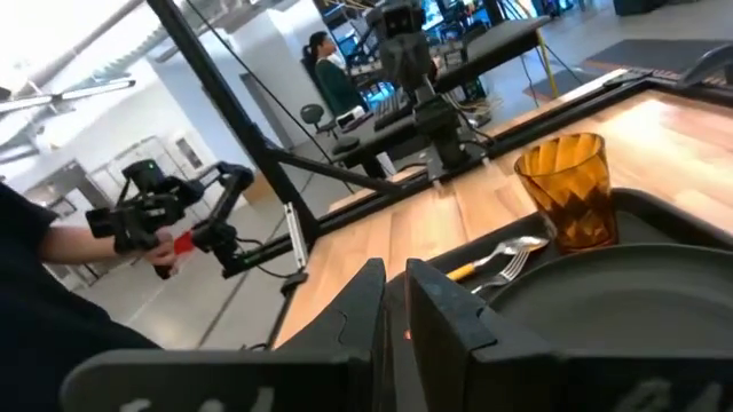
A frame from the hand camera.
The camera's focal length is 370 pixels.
(1) How far away does the cup at (564,189) sit from the point where this was shot?
Solution: It's roughly 38.1 centimetres from the lens.
(2) For this image, determine the depth of the spot at pixel (482,337).
Solution: Looks like 6.2 centimetres.
(3) What depth would a depth sensor at the camera report for the spot at pixel (20,85)?
Solution: Its depth is about 410.6 centimetres.
(4) Next, the distance between the spot at pixel (20,85) and the cup at (564,189).
Solution: Looks like 565.8 centimetres.
(5) More than 68 centimetres between the camera and the spot at pixel (656,278)? Reply YES or NO.
Solution: NO.
